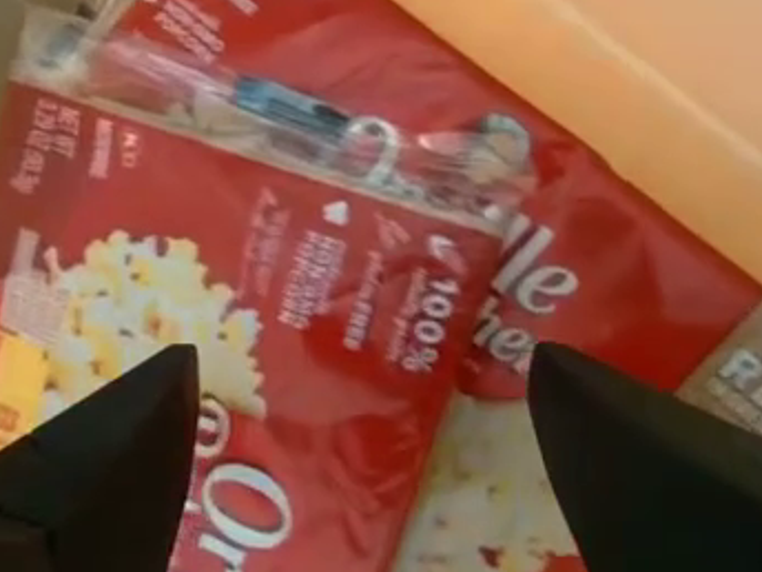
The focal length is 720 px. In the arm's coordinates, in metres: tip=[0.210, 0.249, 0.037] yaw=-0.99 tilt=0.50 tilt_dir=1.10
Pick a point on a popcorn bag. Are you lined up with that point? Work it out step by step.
Popcorn bag: pixel (215, 231)
Where the gripper would land: (393, 372)
Error right in the picture: about -0.032 m
Error up in the picture: about 0.024 m
Picture right, in the arm's axes = (cos(yaw), sin(yaw)) = (cos(-0.99), sin(-0.99)) = (0.549, -0.836)
Picture up, in the arm's axes = (-sin(yaw), cos(yaw)) = (0.836, 0.549)
Move = error right * picture right + error up * picture up = -0.032 * (0.549, -0.836) + 0.024 * (0.836, 0.549) = (0.002, 0.040) m
Target = tip + move = (0.210, 0.249) + (0.002, 0.040) = (0.212, 0.289) m
Distance to move = sqrt(0.002^2 + 0.040^2) = 0.040 m
Lined up (within 0.02 m)? 0.040 >= 0.02, so no
